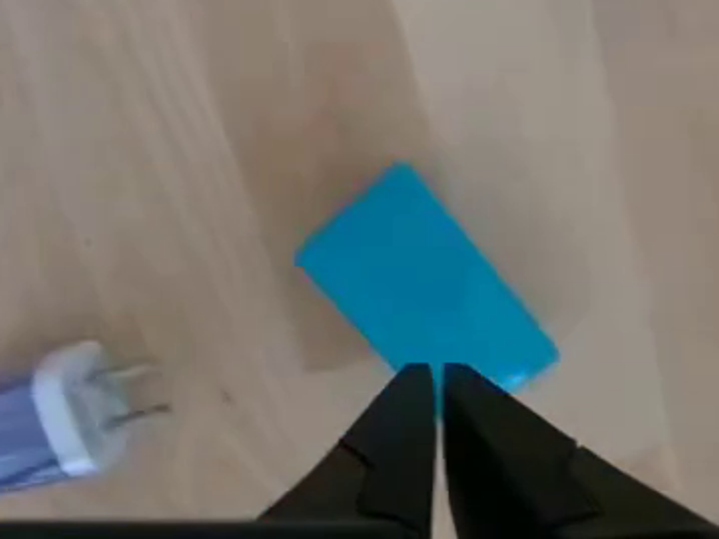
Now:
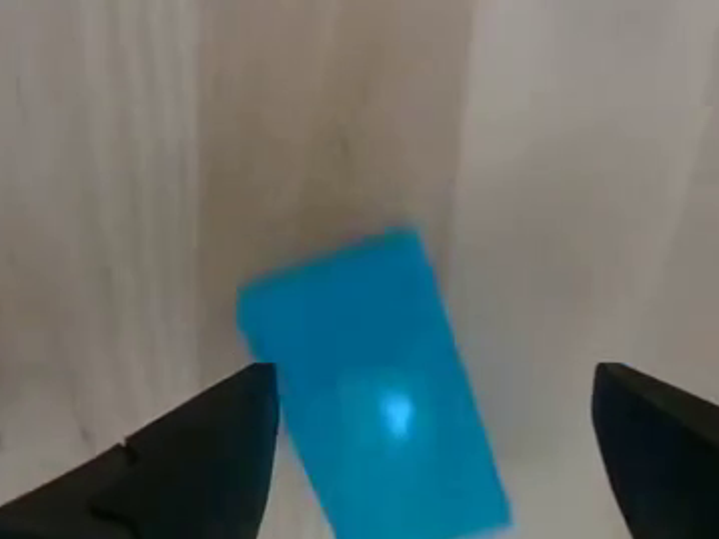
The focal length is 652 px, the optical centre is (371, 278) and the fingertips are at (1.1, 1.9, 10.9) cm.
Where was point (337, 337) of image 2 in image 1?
[375, 253]
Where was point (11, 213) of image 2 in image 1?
[125, 251]
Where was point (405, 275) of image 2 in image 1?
[410, 197]
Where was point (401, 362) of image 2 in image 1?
[426, 255]
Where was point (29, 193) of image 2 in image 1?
[133, 231]
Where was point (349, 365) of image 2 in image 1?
[394, 277]
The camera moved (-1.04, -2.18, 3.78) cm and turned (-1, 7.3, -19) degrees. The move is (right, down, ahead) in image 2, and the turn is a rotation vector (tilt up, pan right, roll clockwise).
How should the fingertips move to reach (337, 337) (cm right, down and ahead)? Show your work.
In image 1: (375, 253)
Lens distortion: small
Without the rotation = (375, 253) rotated by (1, -7.3, 19) degrees = (303, 231)
Disparity in y = 231 − 337 = -106 px
Pixels from centre = 231 − 278 = -47 px
Depth = (focal length × move down − pixels from centre × move ahead) / disparity = (652 × (-2.18) − (-47) × 3.78) / (-106) = (-1421.36 − (-177.66)) / (-106) = -1243.7 / (-106) = 11.7 cm
Right of the camera = (x − centre x) × depth / focal length = (337 − 371) × 11.7 / 652 = -0.6 cm
Down from the camera = (y − centre y) × depth / focal length = (337 − 278) × 11.7 / 652 = 1.1 cm
From the fingertips = (right, down, depth) − fingertips = (-0.6, 1.1, 11.7) − (1.1, 1.9, 10.9) = (-1.7, -0.8, 0.8) cm
If I closed now, would that point be between the fingertips? maybe
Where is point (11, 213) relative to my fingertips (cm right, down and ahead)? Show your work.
In image 1: (125, 251)
Lens distortion: small
Without the rotation = (125, 251) rotated by (1, -7.3, 19) degrees = (52, 140)
Disparity in y = 140 − 213 = -73 px
Pixels from centre = 140 − 278 = -138 px
Depth = (focal length × move down − pixels from centre × move ahead) / disparity = (652 × (-2.18) − (-138) × 3.78) / (-73) = (-1421.36 − (-521.64)) / (-73) = -899.72 / (-73) = 12.3 cm
Right of the camera = (x − centre x) × depth / focal length = (11 − 371) × 12.3 / 652 = -6.8 cm
Down from the camera = (y − centre y) × depth / focal length = (213 − 278) × 12.3 / 652 = -1.2 cm
From the fingertips = (right, down, depth) − fingertips = (-6.8, -1.2, 12.3) − (1.1, 1.9, 10.9) = (-7.9, -3.1, 1.4) cm
If I closed now, would that point be between the fingertips? no
